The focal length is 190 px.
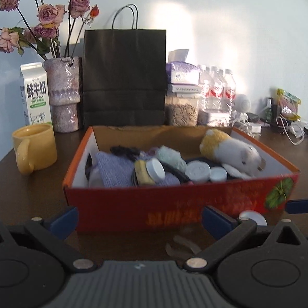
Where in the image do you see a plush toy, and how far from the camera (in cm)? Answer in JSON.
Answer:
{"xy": [232, 152], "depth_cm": 31.1}

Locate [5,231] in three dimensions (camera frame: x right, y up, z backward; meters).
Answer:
(-0.068, -0.035, -0.064)

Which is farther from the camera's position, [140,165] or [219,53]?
[219,53]

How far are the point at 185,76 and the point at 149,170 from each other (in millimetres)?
421

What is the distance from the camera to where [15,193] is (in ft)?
0.876

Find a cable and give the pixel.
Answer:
(126, 150)

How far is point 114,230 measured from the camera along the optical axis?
0.699ft

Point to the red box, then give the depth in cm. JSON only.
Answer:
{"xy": [181, 207], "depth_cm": 21.0}

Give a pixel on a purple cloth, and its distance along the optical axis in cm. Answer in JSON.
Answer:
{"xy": [115, 170], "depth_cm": 25.6}

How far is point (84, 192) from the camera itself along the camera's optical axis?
182 millimetres

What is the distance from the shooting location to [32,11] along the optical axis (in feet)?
1.486

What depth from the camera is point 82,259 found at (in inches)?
2.30

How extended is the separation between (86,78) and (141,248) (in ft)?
1.639

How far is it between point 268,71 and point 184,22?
0.462 m

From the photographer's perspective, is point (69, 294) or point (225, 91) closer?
point (69, 294)

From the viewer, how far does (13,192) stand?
26.8cm

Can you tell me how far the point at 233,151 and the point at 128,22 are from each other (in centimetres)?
56.3

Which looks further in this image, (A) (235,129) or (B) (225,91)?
(B) (225,91)

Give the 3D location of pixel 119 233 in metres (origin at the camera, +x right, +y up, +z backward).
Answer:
(-0.041, -0.096, -0.218)

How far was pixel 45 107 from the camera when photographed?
484mm

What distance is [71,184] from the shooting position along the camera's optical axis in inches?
7.71
